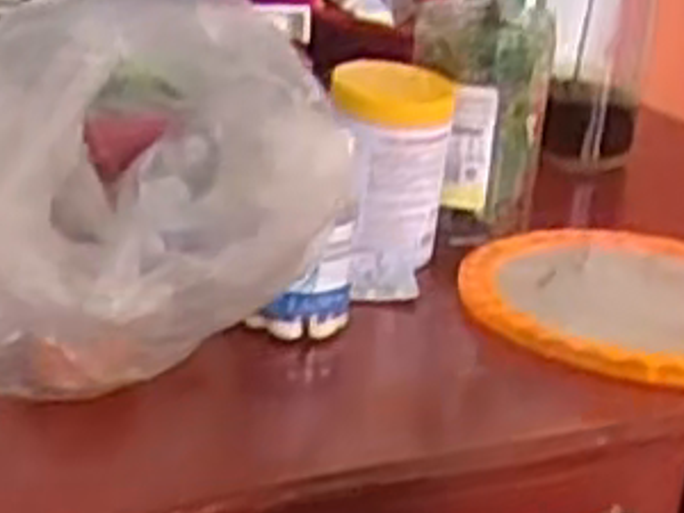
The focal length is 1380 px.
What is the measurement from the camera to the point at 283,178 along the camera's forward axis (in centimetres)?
61.8

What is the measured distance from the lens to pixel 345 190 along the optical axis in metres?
0.614

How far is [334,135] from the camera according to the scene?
0.623m

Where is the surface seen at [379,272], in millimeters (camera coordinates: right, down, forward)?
(20, 9, 752)

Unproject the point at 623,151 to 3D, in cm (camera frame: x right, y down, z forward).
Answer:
(19.6, -7.3, 99.1)

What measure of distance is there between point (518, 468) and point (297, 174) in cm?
16.0

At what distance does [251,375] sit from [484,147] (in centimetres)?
21.4

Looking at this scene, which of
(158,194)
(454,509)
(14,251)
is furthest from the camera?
(158,194)

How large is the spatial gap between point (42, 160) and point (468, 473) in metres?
0.223

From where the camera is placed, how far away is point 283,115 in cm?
63.0

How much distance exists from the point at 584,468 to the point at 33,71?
30.5 cm

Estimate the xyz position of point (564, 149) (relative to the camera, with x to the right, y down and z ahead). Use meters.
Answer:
(0.151, -0.073, 0.963)

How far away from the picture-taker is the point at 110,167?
2.480 ft

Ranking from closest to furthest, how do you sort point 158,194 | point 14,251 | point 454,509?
point 14,251 → point 454,509 → point 158,194

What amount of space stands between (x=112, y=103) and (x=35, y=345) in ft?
0.680

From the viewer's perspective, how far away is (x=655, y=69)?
984mm

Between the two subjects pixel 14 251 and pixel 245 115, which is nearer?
pixel 14 251

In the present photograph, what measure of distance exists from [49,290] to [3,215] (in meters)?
0.039

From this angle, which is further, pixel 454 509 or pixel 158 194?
pixel 158 194

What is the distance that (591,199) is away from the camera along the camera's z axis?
0.993m

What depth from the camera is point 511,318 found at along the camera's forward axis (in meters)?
0.700

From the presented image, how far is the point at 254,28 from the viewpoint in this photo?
69.5 cm
